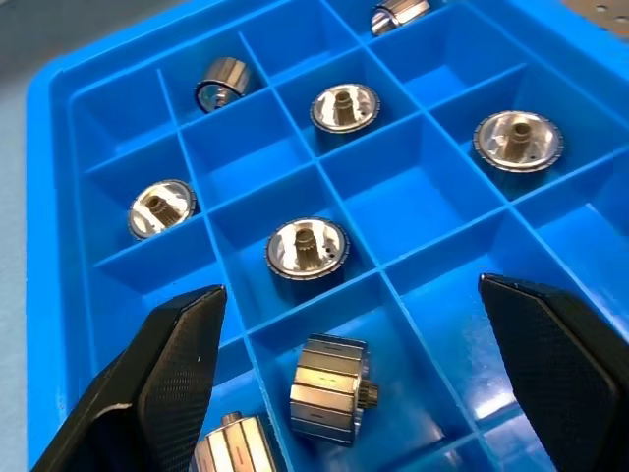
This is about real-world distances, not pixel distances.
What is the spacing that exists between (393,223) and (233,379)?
97 mm

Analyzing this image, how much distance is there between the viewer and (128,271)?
0.547ft

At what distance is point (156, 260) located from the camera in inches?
6.66

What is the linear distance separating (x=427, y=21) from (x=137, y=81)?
0.164 metres

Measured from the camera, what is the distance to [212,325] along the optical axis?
9.3cm

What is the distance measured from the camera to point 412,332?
130 millimetres

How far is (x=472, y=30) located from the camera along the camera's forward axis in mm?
191

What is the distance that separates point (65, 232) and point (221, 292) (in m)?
0.094

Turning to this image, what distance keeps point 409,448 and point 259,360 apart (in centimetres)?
6.1

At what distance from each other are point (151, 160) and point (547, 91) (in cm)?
18.8

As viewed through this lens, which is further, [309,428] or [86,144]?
[86,144]

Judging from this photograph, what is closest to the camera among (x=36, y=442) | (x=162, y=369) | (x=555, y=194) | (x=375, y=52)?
(x=162, y=369)

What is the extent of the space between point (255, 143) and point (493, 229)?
0.424 feet

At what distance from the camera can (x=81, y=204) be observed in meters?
0.172

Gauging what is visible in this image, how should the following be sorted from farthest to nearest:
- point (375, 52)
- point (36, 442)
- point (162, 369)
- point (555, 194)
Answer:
point (375, 52) → point (555, 194) → point (36, 442) → point (162, 369)

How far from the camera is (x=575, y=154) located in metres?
0.162

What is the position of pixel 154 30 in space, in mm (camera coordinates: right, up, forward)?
(-88, 113, 210)

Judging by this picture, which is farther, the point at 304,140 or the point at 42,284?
the point at 304,140

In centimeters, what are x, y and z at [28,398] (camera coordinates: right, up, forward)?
(-8.7, -4.9, 11.6)

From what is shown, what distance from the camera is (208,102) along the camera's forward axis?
0.718 ft

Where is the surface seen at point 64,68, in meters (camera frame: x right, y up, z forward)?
(-0.139, 0.093, 0.211)

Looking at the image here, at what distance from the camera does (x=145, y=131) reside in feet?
0.786
